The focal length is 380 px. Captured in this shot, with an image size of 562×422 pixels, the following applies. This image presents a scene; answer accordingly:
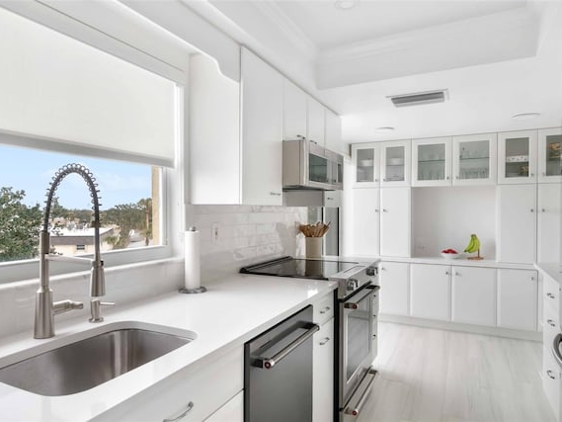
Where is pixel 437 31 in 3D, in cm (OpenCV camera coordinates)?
(95, -110, 234)

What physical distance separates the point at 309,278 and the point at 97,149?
136 centimetres

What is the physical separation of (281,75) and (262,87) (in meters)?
0.29

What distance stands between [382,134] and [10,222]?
3720 mm

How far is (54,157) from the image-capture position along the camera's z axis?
4.91 feet

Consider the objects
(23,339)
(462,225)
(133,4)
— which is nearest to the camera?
(23,339)

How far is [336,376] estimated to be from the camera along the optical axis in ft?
7.17

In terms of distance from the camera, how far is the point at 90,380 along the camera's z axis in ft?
4.29

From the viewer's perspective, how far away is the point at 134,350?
1416mm

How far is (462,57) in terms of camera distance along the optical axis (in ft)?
7.53

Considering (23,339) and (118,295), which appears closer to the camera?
(23,339)

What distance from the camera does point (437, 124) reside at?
12.4ft

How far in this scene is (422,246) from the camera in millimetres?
4854

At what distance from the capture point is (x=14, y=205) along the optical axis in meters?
1.35

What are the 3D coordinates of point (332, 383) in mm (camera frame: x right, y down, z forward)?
(293, 990, 2179)

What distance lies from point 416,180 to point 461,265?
3.52 feet

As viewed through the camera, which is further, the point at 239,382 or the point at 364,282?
the point at 364,282

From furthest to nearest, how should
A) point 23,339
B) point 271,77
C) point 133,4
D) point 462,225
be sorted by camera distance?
point 462,225 > point 271,77 > point 133,4 > point 23,339

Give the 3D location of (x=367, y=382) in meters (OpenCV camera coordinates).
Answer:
(0.61, 1.22, 2.70)

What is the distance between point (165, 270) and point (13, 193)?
2.62 ft

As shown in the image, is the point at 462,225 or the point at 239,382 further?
the point at 462,225

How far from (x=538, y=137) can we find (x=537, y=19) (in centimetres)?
234

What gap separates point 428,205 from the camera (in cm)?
483
